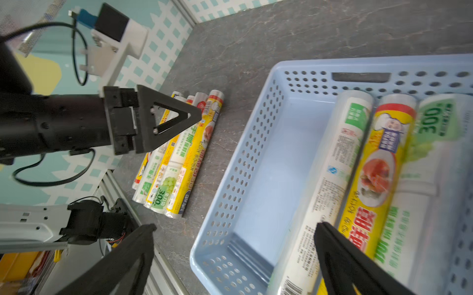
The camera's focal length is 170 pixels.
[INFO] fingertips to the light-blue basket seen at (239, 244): 23.7 cm
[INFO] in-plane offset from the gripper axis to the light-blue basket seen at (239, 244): right 1.0 cm, down 19.9 cm
